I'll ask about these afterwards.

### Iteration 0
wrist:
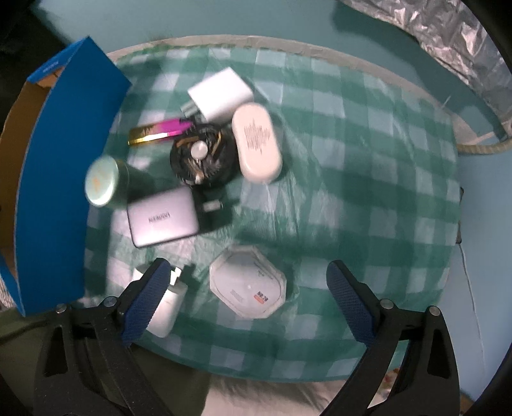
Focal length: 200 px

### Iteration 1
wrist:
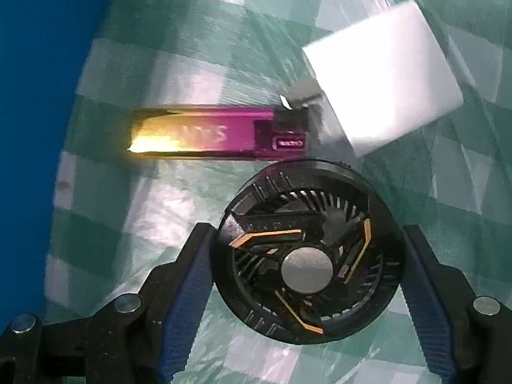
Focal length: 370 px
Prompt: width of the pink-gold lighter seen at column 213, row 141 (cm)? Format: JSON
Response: {"answer_cm": 2.2}

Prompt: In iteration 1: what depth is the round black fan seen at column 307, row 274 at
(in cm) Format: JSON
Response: {"answer_cm": 10.7}

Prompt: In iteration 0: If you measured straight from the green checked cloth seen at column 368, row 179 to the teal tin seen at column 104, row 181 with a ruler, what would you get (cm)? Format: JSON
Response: {"answer_cm": 23.4}

